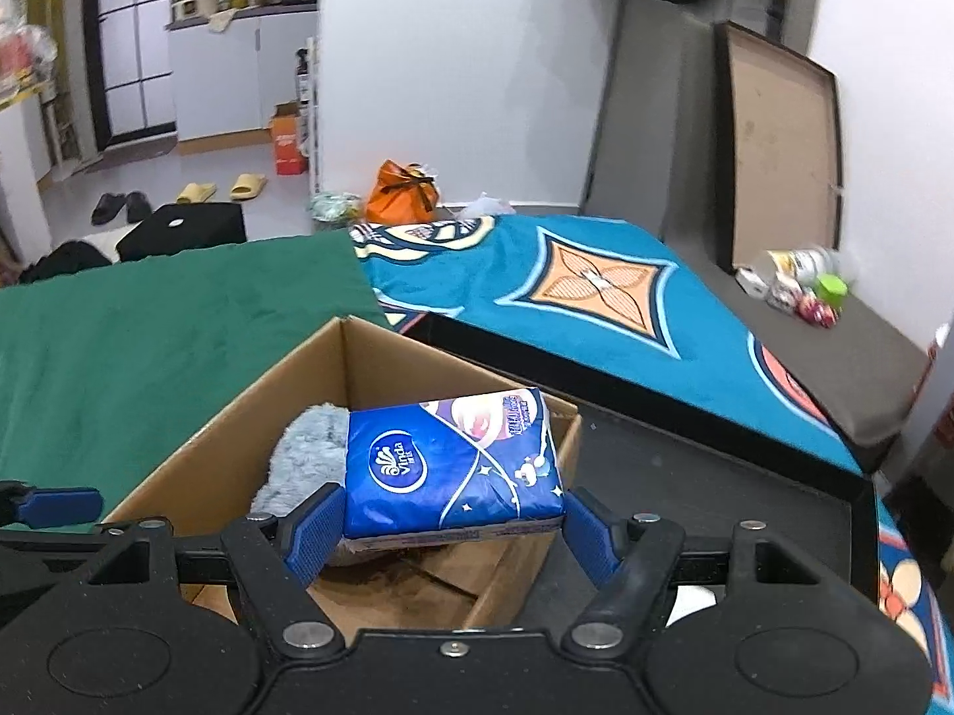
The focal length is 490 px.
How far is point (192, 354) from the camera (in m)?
0.402
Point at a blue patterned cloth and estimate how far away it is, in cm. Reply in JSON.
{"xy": [596, 292], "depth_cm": 50.7}
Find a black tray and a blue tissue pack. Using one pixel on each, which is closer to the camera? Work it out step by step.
Black tray: pixel (665, 456), depth ≈ 33.9 cm
Blue tissue pack: pixel (467, 468), depth ≈ 13.2 cm
Depths: 13.2 < 33.9
Closer: blue tissue pack
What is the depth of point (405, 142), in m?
1.392
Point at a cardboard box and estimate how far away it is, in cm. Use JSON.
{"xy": [292, 161], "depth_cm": 183.2}
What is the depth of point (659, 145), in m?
1.205
